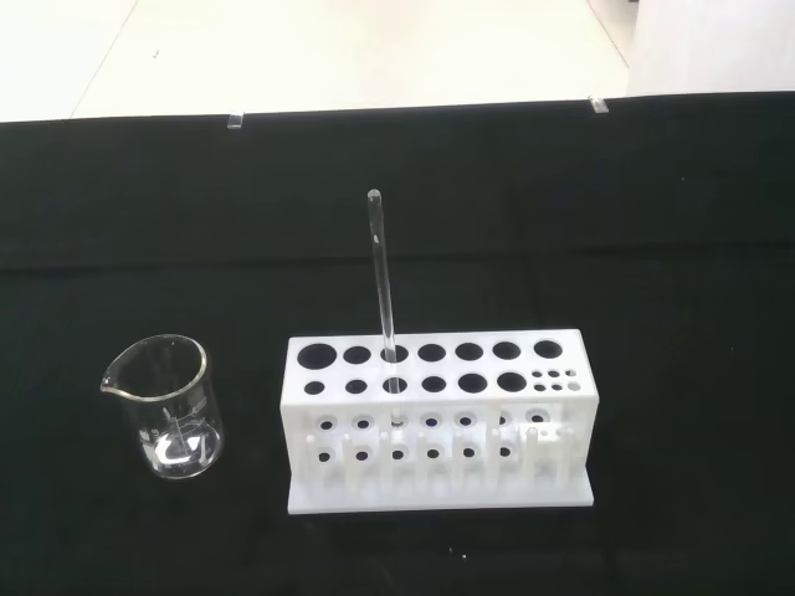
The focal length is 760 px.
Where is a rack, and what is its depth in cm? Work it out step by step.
Location: (435, 478)
Edges: (284, 425), (595, 416)
Size in pixels = √((595 − 284)² + (425 − 416)²) = 311 px
Physical size ≈ 22.5 cm
Depth = focal length × physical size ÷ size in pixels = 760 × 22.5 ÷ 311 = 55.0 cm
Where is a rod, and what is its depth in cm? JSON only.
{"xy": [383, 278], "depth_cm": 50.8}
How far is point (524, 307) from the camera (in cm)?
74.5
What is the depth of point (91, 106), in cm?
252.9
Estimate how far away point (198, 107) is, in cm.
250.9
